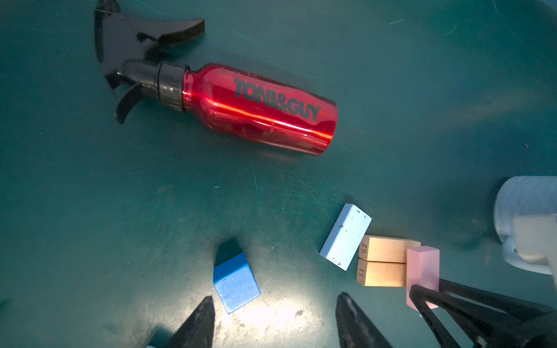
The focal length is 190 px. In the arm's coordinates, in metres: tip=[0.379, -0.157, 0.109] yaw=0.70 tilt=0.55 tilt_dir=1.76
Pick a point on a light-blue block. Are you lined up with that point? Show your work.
Light-blue block: at (236, 286)
Where the gripper would land: (244, 247)
Error right in the image ~ -0.009 m
Error up in the image ~ -0.022 m
Image right, in the arm's axes = (cos(yaw), sin(yaw)) = (cos(0.70), sin(0.70)) = (0.765, 0.644)
Image up, in the arm's axes = (-sin(yaw), cos(yaw)) = (-0.644, 0.765)
Move = error right * image right + error up * image up = -0.009 * (0.765, 0.644) + (-0.022) * (-0.644, 0.765) = (0.007, -0.023) m
Goal = tip + move = (0.379, -0.157) + (0.007, -0.023) = (0.386, -0.180) m
Distance to move = sqrt(0.007**2 + (-0.023)**2) = 0.024 m
Lined up (within 0.02 m)? 0.024 >= 0.02, so no
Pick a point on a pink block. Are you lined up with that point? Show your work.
Pink block: at (422, 256)
Where the gripper would land: (244, 247)
Error right in the image ~ 0.183 m
Error up in the image ~ -0.016 m
Image right, in the arm's axes = (cos(yaw), sin(yaw)) = (cos(0.70), sin(0.70)) = (0.765, 0.644)
Image up, in the arm's axes = (-sin(yaw), cos(yaw)) = (-0.644, 0.765)
Move = error right * image right + error up * image up = 0.183 * (0.765, 0.644) + (-0.016) * (-0.644, 0.765) = (0.150, 0.106) m
Goal = tip + move = (0.379, -0.157) + (0.150, 0.106) = (0.529, -0.051) m
Distance to move = sqrt(0.150**2 + 0.106**2) = 0.184 m
Lined up (within 0.02 m)? 0.184 >= 0.02, so no
